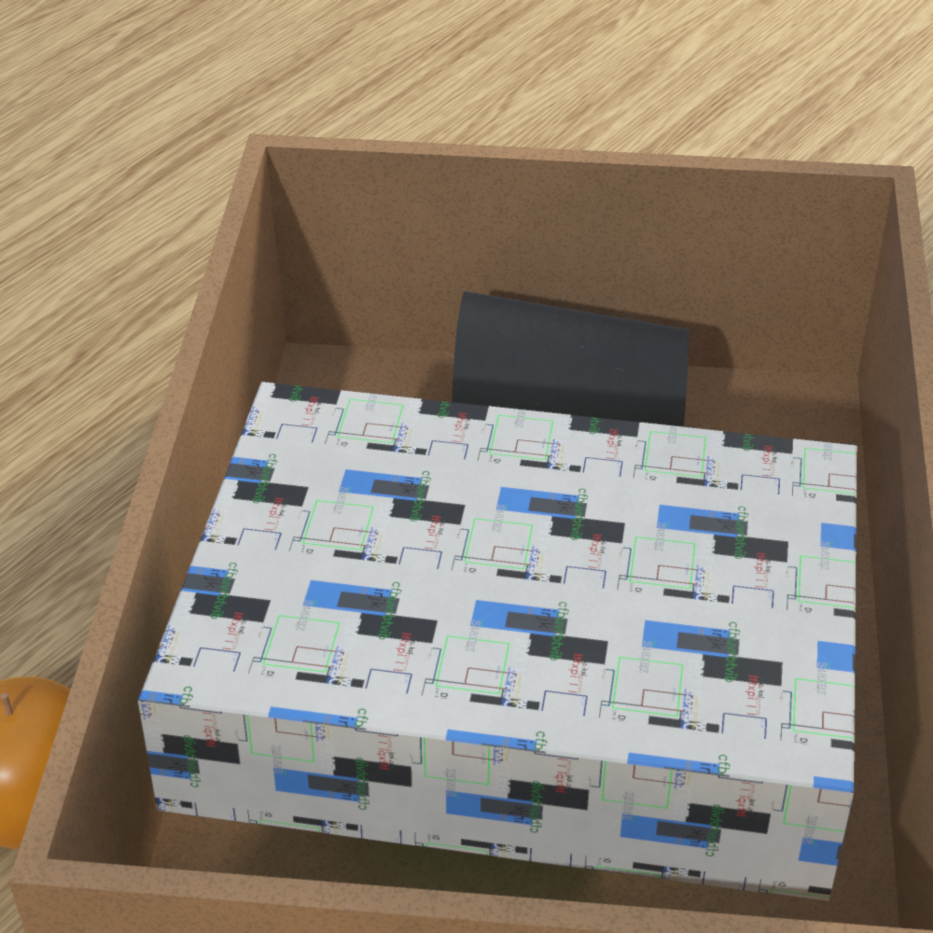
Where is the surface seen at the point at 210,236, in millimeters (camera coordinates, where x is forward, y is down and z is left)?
(988, -123, 137)

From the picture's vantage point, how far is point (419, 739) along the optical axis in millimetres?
569

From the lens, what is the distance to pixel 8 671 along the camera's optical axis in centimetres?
77.5

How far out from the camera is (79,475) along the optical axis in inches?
33.81

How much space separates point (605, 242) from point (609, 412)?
3.67 inches

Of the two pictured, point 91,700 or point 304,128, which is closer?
point 91,700

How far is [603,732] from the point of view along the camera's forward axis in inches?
22.39

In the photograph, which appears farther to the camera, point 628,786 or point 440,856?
point 440,856

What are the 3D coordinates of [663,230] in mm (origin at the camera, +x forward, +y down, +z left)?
(849, -108, -91)

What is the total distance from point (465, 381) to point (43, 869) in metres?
0.316

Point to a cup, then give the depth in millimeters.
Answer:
(568, 362), 807 millimeters

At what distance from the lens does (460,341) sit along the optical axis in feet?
2.649

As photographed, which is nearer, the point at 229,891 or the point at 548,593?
the point at 229,891

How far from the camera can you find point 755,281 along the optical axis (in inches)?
34.03

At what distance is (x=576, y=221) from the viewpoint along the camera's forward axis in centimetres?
85.1

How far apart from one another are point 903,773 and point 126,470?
38.1 cm

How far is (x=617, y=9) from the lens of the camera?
45.24 inches

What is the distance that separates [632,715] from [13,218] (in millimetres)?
561
